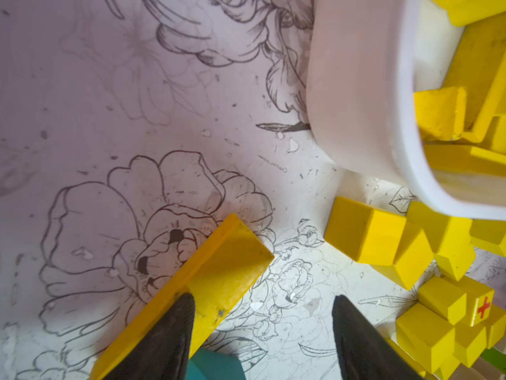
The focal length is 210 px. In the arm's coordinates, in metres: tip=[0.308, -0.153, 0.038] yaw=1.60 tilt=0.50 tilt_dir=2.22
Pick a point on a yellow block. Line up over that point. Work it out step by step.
Yellow block: at (364, 231)
Going straight down, the gripper lands at: (252, 286)
Offset right in the picture: about 0.061 m
Offset up in the picture: about 0.022 m
Picture right, in the arm's axes = (cos(yaw), sin(yaw)) = (cos(1.60), sin(1.60)) = (-0.029, 1.000)
Picture up, in the arm's axes = (-sin(yaw), cos(yaw)) = (-1.000, -0.029)
Move = offset right * picture right + offset up * picture up = 0.061 * (-0.029, 1.000) + 0.022 * (-1.000, -0.029) = (-0.024, 0.060) m
Goal = tip + move = (0.308, -0.153) + (-0.024, 0.060) = (0.284, -0.093) m
Distance to move = sqrt((-0.024)^2 + 0.060^2) = 0.065 m
Already lined up (within 0.02 m)? 0.065 >= 0.02, so no
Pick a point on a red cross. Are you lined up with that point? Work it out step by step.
Red cross: at (484, 307)
Going straight down, the gripper lands at: (252, 286)
Offset right in the picture: about 0.213 m
Offset up in the picture: about -0.069 m
Picture right, in the arm's axes = (cos(yaw), sin(yaw)) = (cos(1.60), sin(1.60)) = (-0.029, 1.000)
Picture up, in the arm's axes = (-sin(yaw), cos(yaw)) = (-1.000, -0.029)
Move = offset right * picture right + offset up * picture up = 0.213 * (-0.029, 1.000) + (-0.069) * (-1.000, -0.029) = (0.063, 0.215) m
Goal = tip + move = (0.308, -0.153) + (0.063, 0.215) = (0.371, 0.062) m
Distance to move = sqrt(0.063^2 + 0.215^2) = 0.224 m
Lined up (within 0.02 m)? 0.224 >= 0.02, so no
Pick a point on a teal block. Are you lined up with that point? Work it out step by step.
Teal block: at (216, 366)
Going straight down, the gripper lands at: (252, 286)
Offset right in the picture: about -0.018 m
Offset up in the picture: about -0.045 m
Picture right, in the arm's axes = (cos(yaw), sin(yaw)) = (cos(1.60), sin(1.60)) = (-0.029, 1.000)
Picture up, in the arm's axes = (-sin(yaw), cos(yaw)) = (-1.000, -0.029)
Move = offset right * picture right + offset up * picture up = -0.018 * (-0.029, 1.000) + (-0.045) * (-1.000, -0.029) = (0.046, -0.017) m
Goal = tip + move = (0.308, -0.153) + (0.046, -0.017) = (0.354, -0.170) m
Distance to move = sqrt(0.046^2 + (-0.017)^2) = 0.049 m
Lined up (within 0.02 m)? 0.049 >= 0.02, so no
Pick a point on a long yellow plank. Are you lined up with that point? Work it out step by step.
Long yellow plank: at (493, 40)
Going straight down, the gripper lands at: (252, 286)
Offset right in the picture: about 0.158 m
Offset up in the picture: about 0.125 m
Picture right, in the arm's axes = (cos(yaw), sin(yaw)) = (cos(1.60), sin(1.60)) = (-0.029, 1.000)
Picture up, in the arm's axes = (-sin(yaw), cos(yaw)) = (-1.000, -0.029)
Move = offset right * picture right + offset up * picture up = 0.158 * (-0.029, 1.000) + 0.125 * (-1.000, -0.029) = (-0.130, 0.154) m
Goal = tip + move = (0.308, -0.153) + (-0.130, 0.154) = (0.178, 0.001) m
Distance to move = sqrt((-0.130)^2 + 0.154^2) = 0.202 m
Lined up (within 0.02 m)? 0.202 >= 0.02, so no
